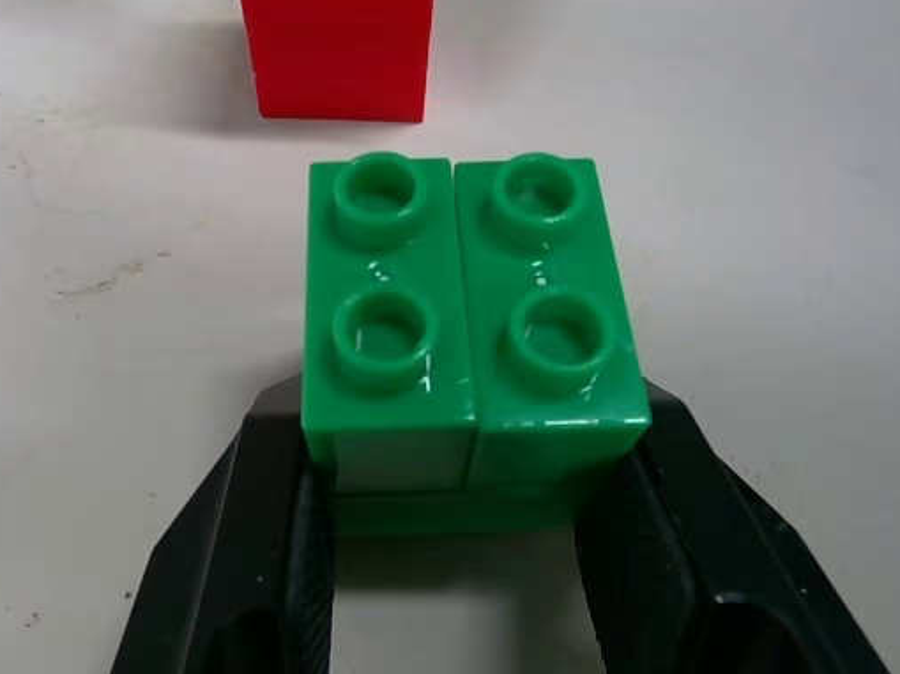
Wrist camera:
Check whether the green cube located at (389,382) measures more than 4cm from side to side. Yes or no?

no

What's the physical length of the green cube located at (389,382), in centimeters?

3.8cm

